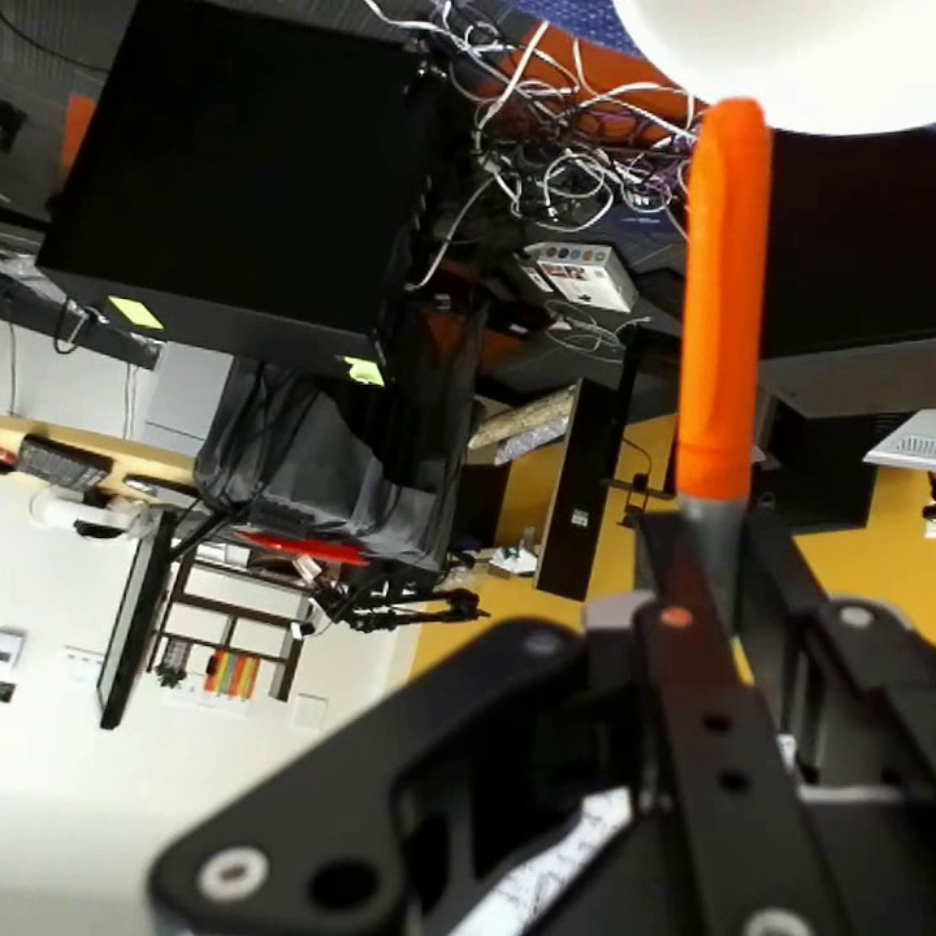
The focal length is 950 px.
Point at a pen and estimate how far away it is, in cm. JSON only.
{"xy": [722, 313], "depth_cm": 14.7}
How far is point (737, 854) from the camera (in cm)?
7.7
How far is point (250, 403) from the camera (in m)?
1.661
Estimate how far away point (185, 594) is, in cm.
228.5
